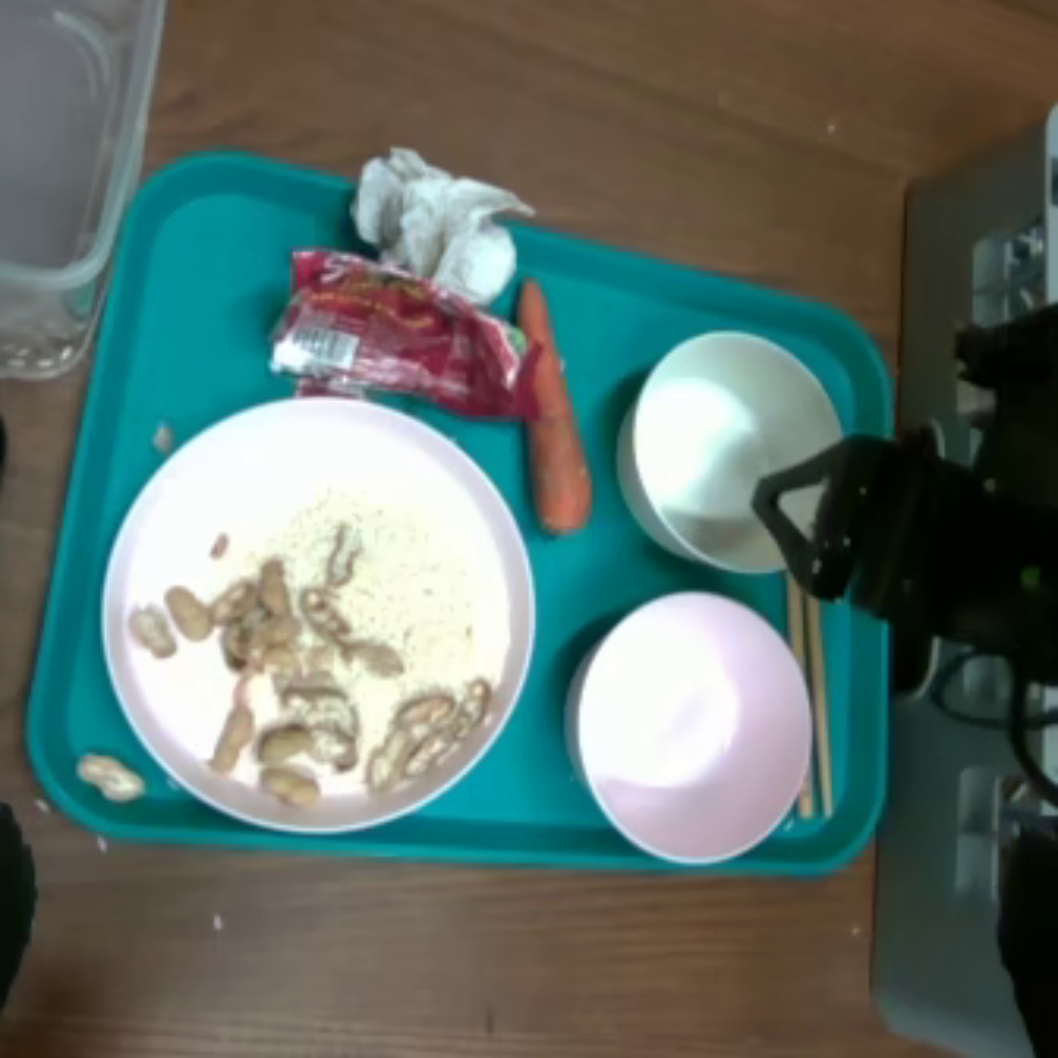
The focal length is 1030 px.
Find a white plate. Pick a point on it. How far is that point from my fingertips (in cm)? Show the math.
Where the fingertips would meet: at (511, 855), depth: about 9.5 cm
White plate: at (234, 480), depth: about 44.7 cm
Ahead = object depth - fingertip depth = 44.7 - 9.5 = 35.2 cm
Right of the fingertips: about -12.4 cm
Down from the fingertips: about -4.0 cm
Distance = sqrt(ahead^2 + right^2 + down^2) = sqrt(35.2^2 + (-12.4)^2 + (-4.0)^2) = 37.5 cm
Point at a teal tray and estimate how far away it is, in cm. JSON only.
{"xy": [234, 209], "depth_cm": 47.9}
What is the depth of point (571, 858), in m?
0.466
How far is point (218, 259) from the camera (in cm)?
47.2
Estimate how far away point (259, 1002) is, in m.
0.426
